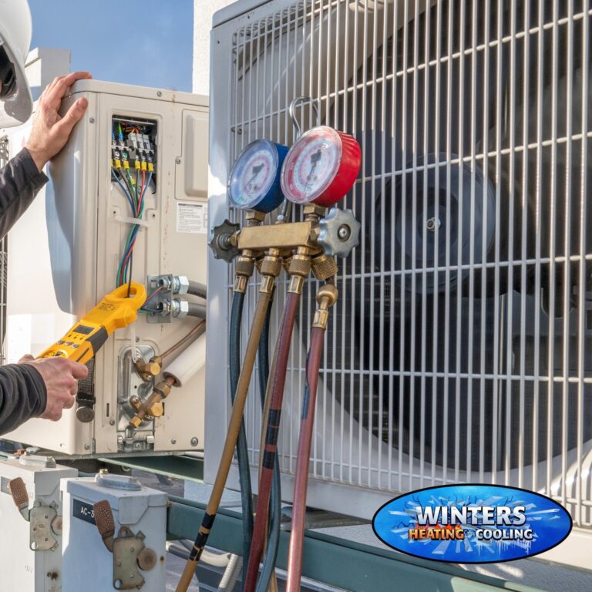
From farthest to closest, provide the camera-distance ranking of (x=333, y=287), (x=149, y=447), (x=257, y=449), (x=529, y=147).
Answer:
1. (x=149, y=447)
2. (x=257, y=449)
3. (x=333, y=287)
4. (x=529, y=147)

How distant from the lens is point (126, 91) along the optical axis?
6.21 ft

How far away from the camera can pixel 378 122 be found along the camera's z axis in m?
1.17

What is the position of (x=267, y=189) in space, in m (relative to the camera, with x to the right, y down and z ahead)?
(-0.04, -0.15, 1.18)

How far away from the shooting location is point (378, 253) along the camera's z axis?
1.13 meters

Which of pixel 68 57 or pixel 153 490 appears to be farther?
pixel 68 57

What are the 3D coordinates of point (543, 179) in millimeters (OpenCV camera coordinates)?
(275, -129, 927)

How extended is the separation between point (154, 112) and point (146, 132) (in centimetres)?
5

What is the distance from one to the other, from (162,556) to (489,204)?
90 centimetres

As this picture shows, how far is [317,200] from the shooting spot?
3.62ft

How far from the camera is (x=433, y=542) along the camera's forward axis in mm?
1027

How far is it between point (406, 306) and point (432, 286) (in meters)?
0.06

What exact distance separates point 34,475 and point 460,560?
1080 millimetres

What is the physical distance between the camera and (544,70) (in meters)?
0.94

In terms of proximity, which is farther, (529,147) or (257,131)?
(257,131)

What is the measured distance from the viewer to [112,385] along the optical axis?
1.86m

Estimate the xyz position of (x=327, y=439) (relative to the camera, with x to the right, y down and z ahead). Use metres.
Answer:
(0.05, 0.21, 1.19)

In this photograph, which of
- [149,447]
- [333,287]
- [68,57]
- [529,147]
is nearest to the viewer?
[529,147]

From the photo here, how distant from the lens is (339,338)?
3.88ft

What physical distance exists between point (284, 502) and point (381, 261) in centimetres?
48

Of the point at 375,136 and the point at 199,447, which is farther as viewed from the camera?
the point at 199,447

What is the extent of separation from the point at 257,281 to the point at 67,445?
77 centimetres

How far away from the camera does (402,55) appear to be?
1.12 m
